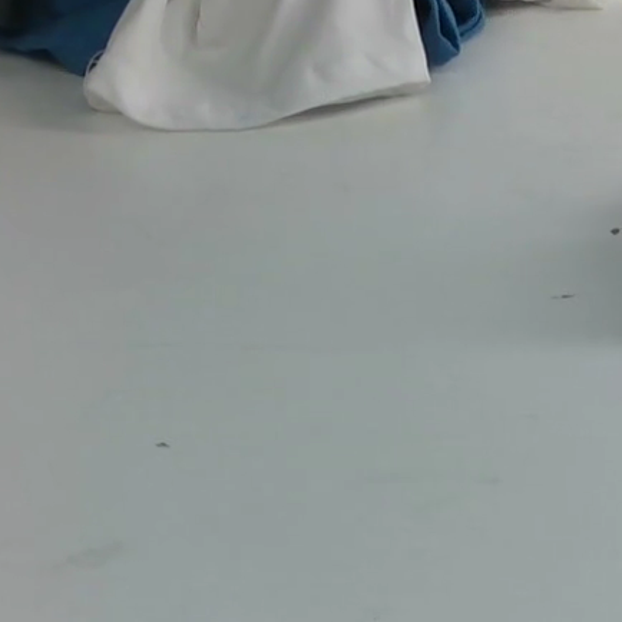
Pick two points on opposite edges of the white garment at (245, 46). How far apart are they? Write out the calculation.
True span ≈ 13.0 cm
Endpoints: (108, 46), (422, 46)
Span in the image = 422 − 108 = 314 px
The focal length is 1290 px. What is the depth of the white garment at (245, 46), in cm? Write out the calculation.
Distance = focal length × true span ÷ span in the image = 1290 × 13.0 ÷ 314 = 53.4 cm
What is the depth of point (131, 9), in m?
0.542
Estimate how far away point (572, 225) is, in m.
0.458
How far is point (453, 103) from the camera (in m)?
0.543
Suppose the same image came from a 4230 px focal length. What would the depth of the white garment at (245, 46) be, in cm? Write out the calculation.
Distance = focal length × true span ÷ span in the image = 4230 × 13.0 ÷ 314 = 175.1 cm
